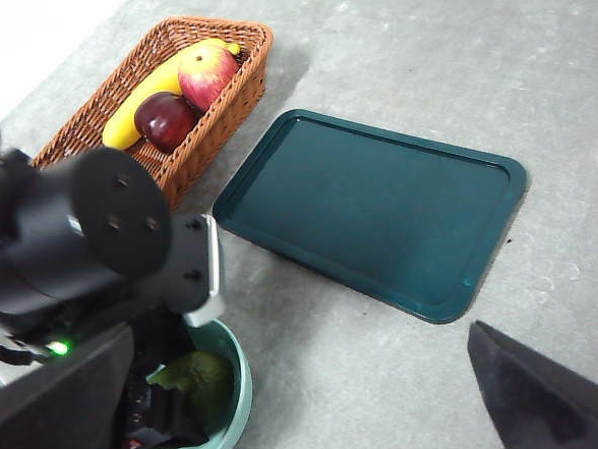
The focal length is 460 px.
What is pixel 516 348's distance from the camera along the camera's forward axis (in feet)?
0.337

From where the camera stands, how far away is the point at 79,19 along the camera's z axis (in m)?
0.765

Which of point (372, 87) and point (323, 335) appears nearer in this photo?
point (323, 335)

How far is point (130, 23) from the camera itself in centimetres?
75.1

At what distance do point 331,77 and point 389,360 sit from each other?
332mm

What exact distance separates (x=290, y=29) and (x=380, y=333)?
0.431 m

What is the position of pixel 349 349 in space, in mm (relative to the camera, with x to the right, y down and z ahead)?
(39, 98, 359)

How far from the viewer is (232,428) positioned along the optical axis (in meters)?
0.303

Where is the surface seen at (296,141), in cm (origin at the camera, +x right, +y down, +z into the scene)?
(-0.3, -9.0, 49.3)

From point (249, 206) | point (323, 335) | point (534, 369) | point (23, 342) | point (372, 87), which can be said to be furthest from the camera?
point (372, 87)

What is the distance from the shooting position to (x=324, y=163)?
463mm

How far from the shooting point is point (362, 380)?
0.344m

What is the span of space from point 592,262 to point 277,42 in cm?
44.7

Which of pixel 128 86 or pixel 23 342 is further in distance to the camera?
pixel 128 86

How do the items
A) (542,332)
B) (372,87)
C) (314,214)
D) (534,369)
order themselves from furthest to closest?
(372,87) > (314,214) > (542,332) > (534,369)

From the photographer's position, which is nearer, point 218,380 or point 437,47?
point 218,380

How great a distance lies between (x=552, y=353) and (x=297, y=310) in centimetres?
19.1

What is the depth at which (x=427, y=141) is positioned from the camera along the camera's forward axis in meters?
0.433

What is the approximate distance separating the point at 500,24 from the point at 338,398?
418 millimetres

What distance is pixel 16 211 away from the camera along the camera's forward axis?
188mm

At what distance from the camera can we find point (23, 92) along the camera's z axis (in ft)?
2.451

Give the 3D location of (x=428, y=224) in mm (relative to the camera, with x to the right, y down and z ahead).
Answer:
(111, 0, 391)

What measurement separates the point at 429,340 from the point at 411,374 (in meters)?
0.029
